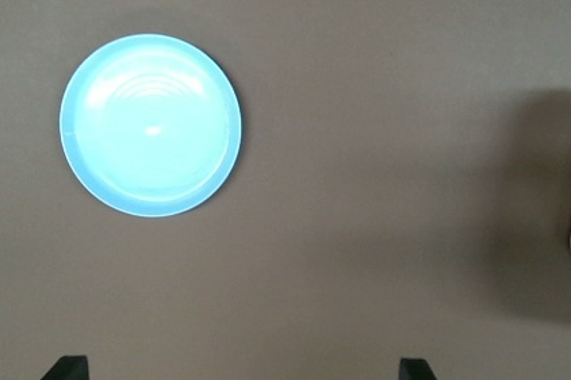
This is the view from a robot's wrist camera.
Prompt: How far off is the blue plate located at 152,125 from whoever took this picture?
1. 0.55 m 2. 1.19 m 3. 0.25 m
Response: 1

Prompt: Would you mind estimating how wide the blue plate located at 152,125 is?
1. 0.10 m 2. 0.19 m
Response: 2

